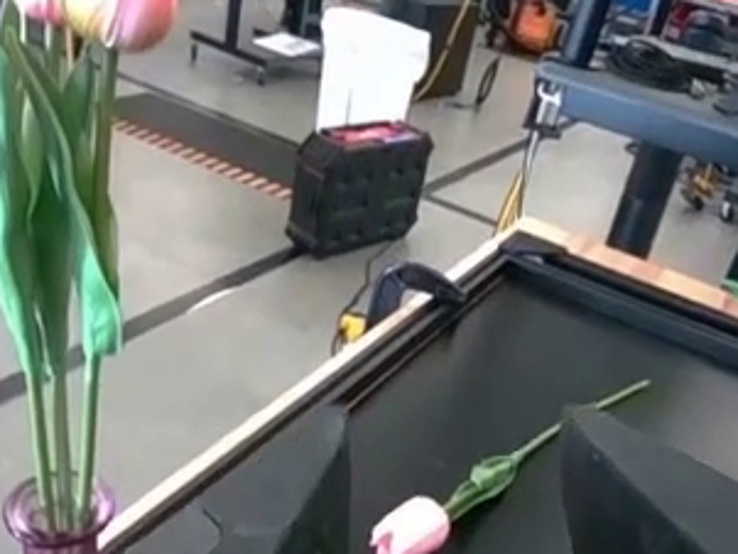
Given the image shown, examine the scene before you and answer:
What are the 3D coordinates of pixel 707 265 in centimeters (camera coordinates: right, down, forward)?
(135.5, -4.3, 314.3)

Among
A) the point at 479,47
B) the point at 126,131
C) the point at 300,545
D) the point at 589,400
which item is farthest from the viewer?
the point at 479,47

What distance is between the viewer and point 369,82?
3225 millimetres

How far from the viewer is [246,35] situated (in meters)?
4.755

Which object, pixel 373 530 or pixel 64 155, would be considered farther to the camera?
pixel 373 530

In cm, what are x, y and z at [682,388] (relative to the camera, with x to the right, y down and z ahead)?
(27.4, 9.8, 68.2)

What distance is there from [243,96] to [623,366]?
12.018ft

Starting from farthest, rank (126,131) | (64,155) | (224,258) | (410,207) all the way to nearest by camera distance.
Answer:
(126,131)
(410,207)
(224,258)
(64,155)

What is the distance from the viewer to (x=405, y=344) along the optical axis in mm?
656

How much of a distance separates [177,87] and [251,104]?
387mm

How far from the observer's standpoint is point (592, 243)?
92.5cm

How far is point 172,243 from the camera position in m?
2.585

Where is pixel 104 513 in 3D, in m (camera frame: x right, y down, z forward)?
(-0.088, 0.079, 0.265)

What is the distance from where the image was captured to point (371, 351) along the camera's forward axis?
2.060 feet

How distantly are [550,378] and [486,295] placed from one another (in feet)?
0.454

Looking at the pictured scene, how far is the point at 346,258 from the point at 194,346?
29.67 inches

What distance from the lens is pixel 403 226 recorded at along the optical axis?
2871 millimetres

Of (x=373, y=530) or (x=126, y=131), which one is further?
(x=126, y=131)

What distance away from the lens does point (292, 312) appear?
91.70 inches

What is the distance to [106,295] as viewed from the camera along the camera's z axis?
0.788ft

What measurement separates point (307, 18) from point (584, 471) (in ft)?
16.236

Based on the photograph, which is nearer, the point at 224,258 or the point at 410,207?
the point at 224,258

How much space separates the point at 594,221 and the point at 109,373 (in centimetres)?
216.6
